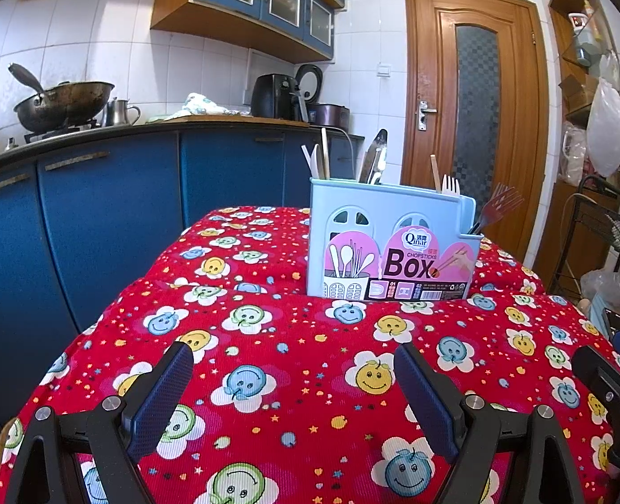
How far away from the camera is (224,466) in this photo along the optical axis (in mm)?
103

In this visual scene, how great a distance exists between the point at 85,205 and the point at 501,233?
182.2 centimetres

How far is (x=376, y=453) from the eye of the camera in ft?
0.377

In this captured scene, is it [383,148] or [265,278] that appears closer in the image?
[383,148]

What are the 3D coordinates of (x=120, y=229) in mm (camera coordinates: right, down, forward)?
(-449, -60, 542)

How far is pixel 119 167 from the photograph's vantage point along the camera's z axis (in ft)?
1.633

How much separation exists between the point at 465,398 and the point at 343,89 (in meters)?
1.837

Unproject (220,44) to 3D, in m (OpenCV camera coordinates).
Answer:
(-0.445, -1.098, 1.088)

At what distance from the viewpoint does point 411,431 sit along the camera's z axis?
0.417ft

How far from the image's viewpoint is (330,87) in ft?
5.152

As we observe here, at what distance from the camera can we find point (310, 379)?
0.167 m

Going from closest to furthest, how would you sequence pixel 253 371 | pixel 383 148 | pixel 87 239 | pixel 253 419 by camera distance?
pixel 253 419, pixel 253 371, pixel 383 148, pixel 87 239

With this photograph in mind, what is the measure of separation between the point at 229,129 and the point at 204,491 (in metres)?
0.845

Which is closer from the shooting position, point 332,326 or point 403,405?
point 403,405

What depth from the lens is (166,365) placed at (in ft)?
0.272

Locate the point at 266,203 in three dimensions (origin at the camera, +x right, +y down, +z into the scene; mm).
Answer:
(-159, -182, 1012)

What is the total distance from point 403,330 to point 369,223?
3.83 inches

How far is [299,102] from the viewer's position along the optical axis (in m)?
1.196

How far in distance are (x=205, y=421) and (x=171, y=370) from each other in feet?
0.236

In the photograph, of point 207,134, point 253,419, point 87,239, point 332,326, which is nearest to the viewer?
point 253,419

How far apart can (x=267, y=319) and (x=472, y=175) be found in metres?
1.539

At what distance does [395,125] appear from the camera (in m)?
1.466

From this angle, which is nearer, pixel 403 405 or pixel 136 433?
pixel 136 433
